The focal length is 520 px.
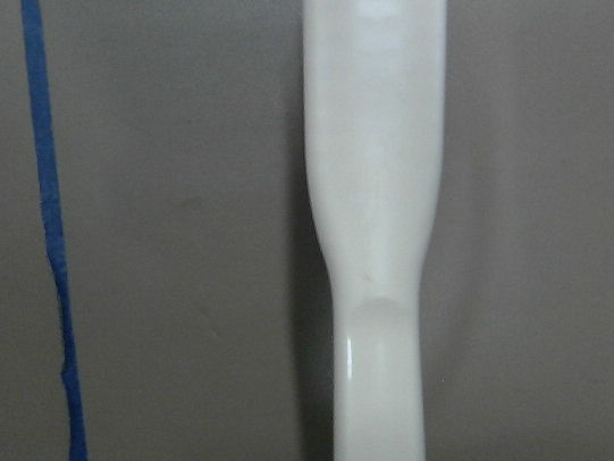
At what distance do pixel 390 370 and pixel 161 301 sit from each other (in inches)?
6.68

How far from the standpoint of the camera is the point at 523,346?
0.289m

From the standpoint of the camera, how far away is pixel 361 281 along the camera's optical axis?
0.494ft

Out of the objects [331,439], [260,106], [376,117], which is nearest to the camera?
[376,117]

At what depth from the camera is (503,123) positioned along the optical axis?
275 millimetres

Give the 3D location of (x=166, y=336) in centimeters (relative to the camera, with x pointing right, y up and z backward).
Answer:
(-7.5, -5.7, -28.6)

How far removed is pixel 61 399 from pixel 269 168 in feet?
0.549

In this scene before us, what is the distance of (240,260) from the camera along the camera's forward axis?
0.925ft

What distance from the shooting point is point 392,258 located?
0.151 meters

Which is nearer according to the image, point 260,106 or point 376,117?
point 376,117

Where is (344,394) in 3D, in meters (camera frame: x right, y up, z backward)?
(0.011, -0.047, -0.149)

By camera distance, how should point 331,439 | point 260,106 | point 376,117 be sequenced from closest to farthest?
point 376,117
point 260,106
point 331,439

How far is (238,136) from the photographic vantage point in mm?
275

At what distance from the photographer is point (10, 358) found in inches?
11.26

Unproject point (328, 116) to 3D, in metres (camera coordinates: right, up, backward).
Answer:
(0.006, 0.034, -0.154)

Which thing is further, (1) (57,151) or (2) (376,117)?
(1) (57,151)

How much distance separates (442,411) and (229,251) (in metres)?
0.148

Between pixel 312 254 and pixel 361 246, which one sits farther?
pixel 312 254

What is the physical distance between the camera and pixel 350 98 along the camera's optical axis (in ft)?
0.498

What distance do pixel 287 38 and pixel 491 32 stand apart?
0.107 meters

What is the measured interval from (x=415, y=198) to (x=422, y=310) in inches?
5.76

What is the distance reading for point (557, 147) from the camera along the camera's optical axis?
0.277m

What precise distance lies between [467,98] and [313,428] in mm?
198
